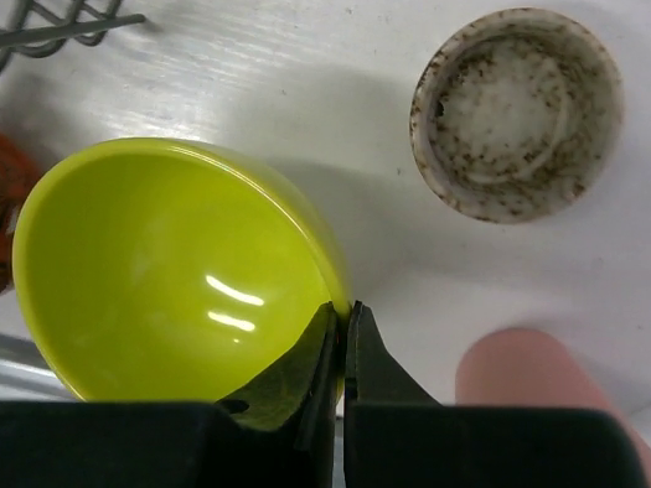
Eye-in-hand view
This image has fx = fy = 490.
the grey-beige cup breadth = 7.0 cm.
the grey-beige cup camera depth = 19.6 cm.
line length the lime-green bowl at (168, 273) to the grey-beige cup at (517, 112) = 15.2 cm.
